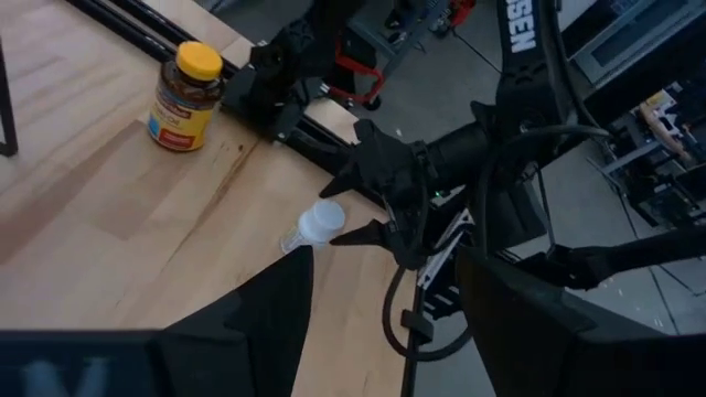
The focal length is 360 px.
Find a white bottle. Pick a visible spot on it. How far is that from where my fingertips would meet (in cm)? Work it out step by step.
Where the fingertips would meet: pixel (388, 264), depth: about 11.0 cm
White bottle: pixel (322, 220), depth: about 42.8 cm
Ahead = object depth - fingertip depth = 42.8 - 11.0 = 31.8 cm
Right of the fingertips: about -4.9 cm
Down from the fingertips: about 0.3 cm
Straight-line distance = sqrt(ahead^2 + right^2 + down^2) = sqrt(31.8^2 + (-4.9)^2 + 0.3^2) = 32.2 cm
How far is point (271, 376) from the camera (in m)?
0.070
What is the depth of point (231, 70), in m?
0.596
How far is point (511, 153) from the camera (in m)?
0.323
